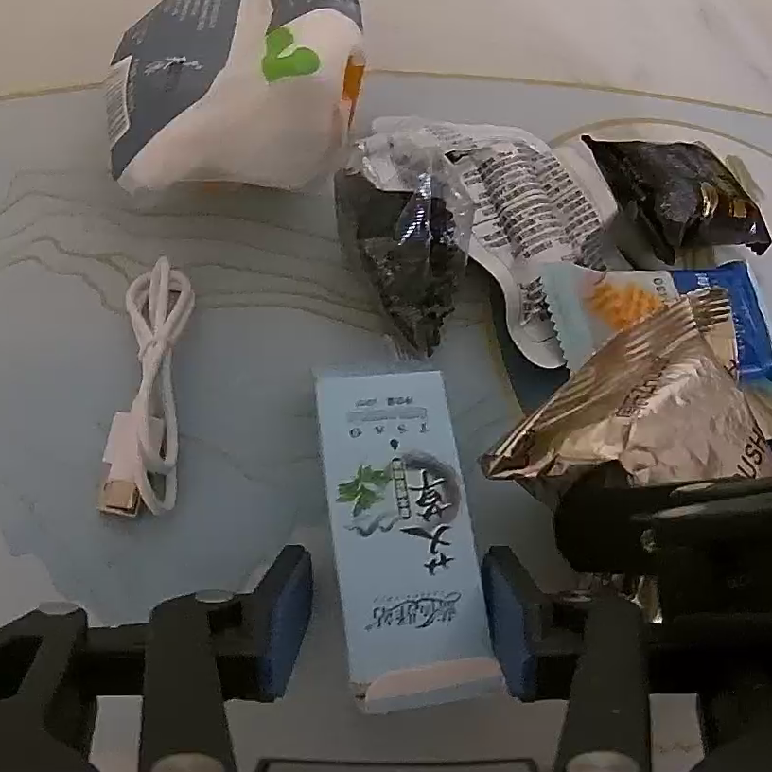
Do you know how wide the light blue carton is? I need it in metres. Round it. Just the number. 0.03
